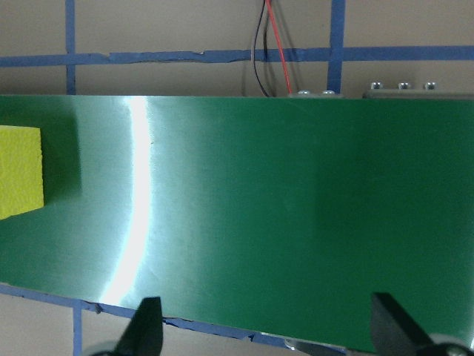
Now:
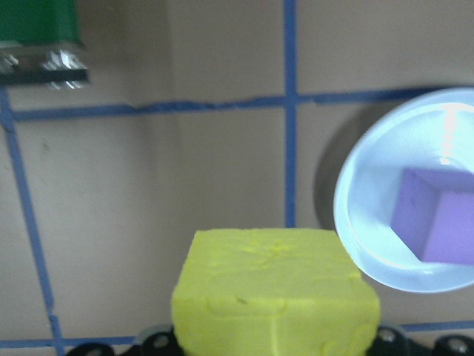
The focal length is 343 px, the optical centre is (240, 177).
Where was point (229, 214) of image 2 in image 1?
out of view
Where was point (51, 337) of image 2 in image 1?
out of view
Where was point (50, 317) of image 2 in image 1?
out of view
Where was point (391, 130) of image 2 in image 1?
out of view
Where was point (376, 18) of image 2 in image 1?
out of view
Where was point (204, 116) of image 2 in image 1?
out of view
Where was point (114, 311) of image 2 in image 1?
out of view
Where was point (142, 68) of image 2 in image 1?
out of view
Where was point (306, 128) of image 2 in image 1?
out of view
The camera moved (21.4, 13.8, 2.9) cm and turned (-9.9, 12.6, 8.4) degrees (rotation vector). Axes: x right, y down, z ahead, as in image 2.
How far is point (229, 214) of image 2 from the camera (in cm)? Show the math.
In image 1: out of view, so can't triangulate
Depth by eye: about 31.3 cm
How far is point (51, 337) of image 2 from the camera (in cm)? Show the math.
In image 1: out of view, so can't triangulate
Depth by eye: about 35.6 cm
